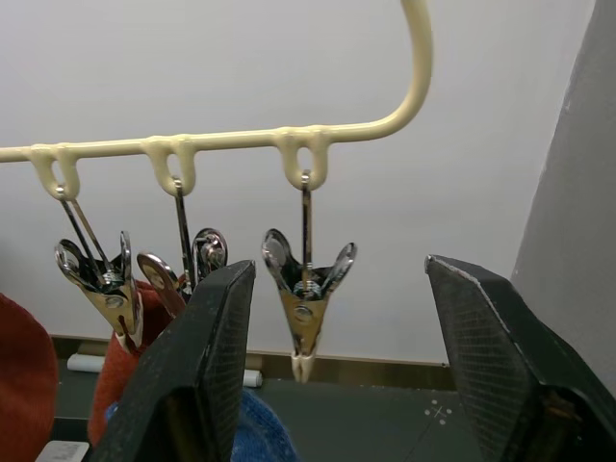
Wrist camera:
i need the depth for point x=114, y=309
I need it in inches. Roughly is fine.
9
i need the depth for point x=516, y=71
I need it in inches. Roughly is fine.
25
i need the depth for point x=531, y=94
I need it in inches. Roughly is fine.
25
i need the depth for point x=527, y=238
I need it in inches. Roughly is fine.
32
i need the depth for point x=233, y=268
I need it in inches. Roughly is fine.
4
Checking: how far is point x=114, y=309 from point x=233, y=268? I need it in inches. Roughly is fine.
6
